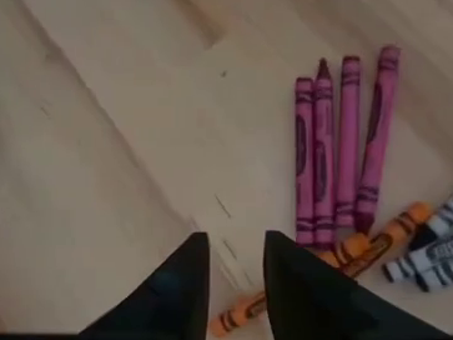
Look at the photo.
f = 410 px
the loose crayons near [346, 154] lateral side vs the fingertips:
right
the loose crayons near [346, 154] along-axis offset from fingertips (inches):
3.3
